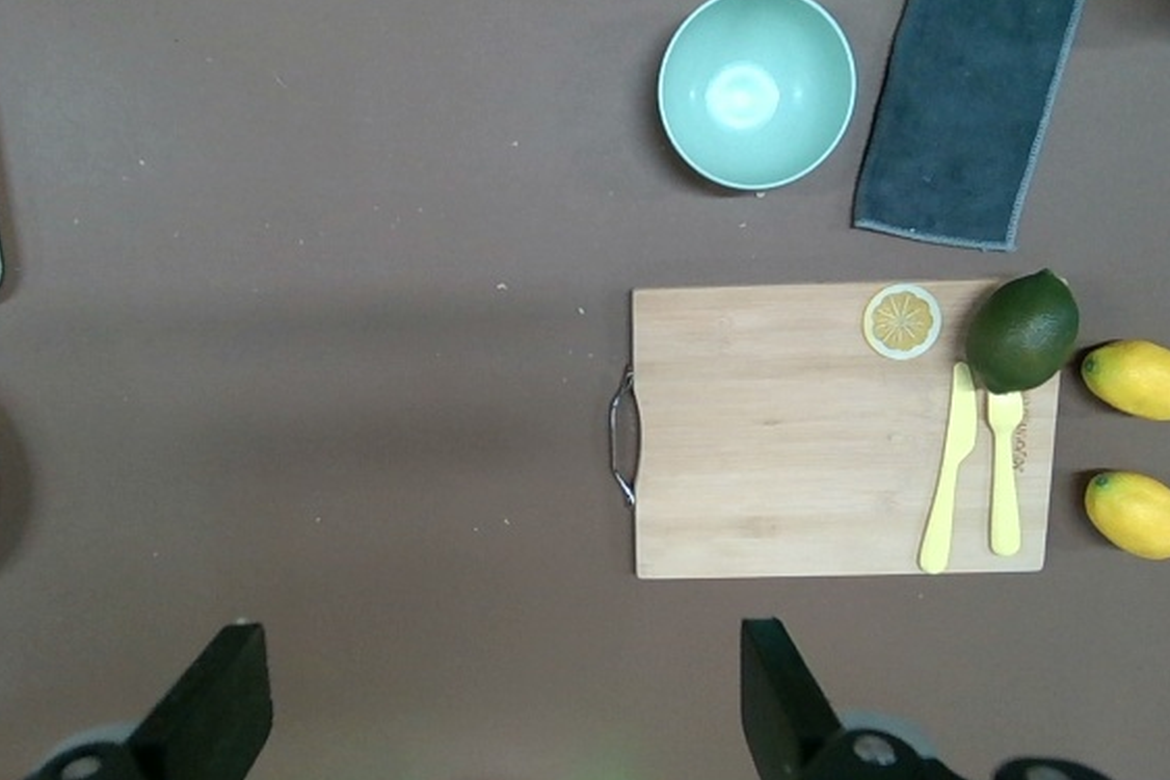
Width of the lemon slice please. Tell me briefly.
It measures about 5.9 cm.
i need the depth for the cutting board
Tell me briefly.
About 63.1 cm.
